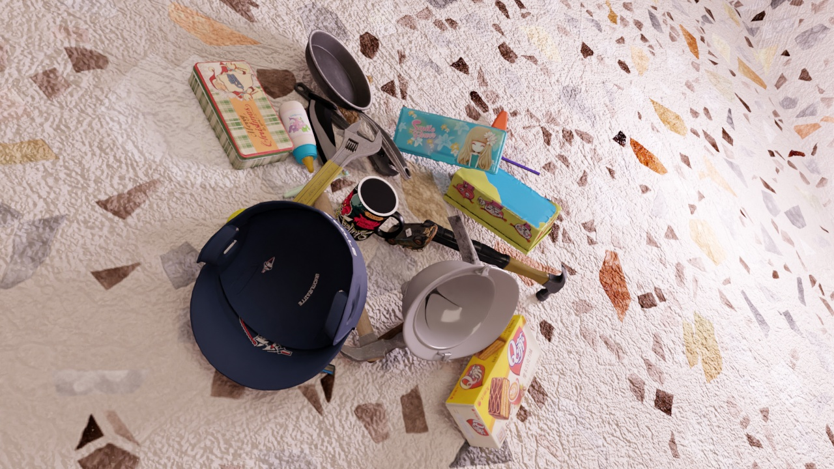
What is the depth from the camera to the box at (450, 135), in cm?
127.6
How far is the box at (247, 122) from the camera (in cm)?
107.6
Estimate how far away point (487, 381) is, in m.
1.043
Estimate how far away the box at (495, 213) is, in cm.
126.4
